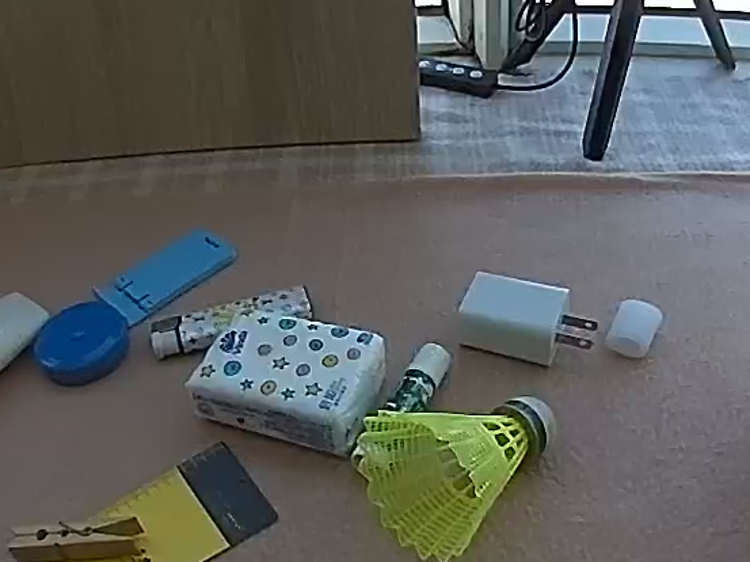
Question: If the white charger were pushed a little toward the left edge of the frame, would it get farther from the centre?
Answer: no

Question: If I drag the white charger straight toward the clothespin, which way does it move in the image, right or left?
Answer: left

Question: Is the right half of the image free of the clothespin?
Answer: yes

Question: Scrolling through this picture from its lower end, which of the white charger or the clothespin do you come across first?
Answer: the clothespin

